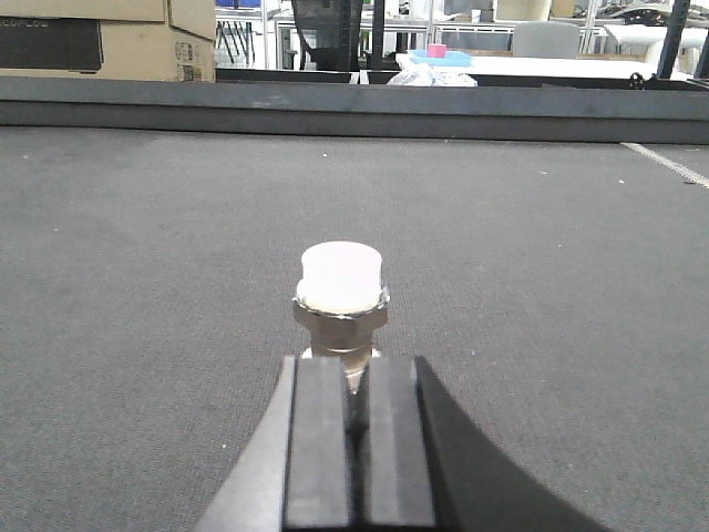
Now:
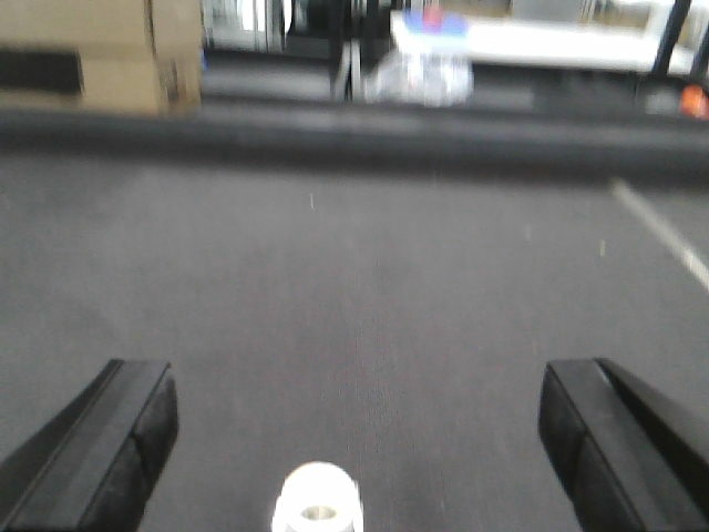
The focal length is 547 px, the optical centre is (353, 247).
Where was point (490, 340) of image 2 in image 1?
[512, 241]
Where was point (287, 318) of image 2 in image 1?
[302, 228]
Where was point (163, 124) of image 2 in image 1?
[178, 91]
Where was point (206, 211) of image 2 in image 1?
[220, 161]
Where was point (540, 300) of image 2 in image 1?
[561, 215]
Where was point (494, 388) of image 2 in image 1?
[519, 271]
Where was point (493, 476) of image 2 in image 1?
[524, 328]
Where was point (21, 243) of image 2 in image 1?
[37, 180]
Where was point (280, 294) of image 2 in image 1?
[295, 213]
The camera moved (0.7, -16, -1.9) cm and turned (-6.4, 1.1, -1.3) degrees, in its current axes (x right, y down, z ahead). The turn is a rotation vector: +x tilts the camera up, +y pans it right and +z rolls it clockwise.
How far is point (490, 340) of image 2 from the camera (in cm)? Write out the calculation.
Match in image 1: (512, 241)
Lens distortion: small
Corrected for the turn = (512, 241) rotated by (6.4, -1.1, 1.3) degrees = (503, 183)
Parallax in y = 183 - 340 = -157 px
Pixels from centre = 183 - 247 = -64 px
Depth = (focal length × move down - pixels from centre × move ahead) / parallax = (547 × (-16) - (-64) × (-1.9)) / (-157) = (-8752 - 121.6) / (-157) = -8873.6 / (-157) = 56.5 cm
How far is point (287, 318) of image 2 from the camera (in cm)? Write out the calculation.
Match in image 1: (302, 228)
Lens distortion: small
Corrected for the turn = (302, 228) rotated by (6.4, -1.1, 1.3) degrees = (292, 165)
Parallax in y = 165 - 318 = -153 px
Pixels from centre = 165 - 247 = -82 px
Depth = (focal length × move down - pixels from centre × move ahead) / parallax = (547 × (-16) - (-82) × (-1.9)) / (-153) = (-8752 - 155.8) / (-153) = -8907.8 / (-153) = 58.2 cm
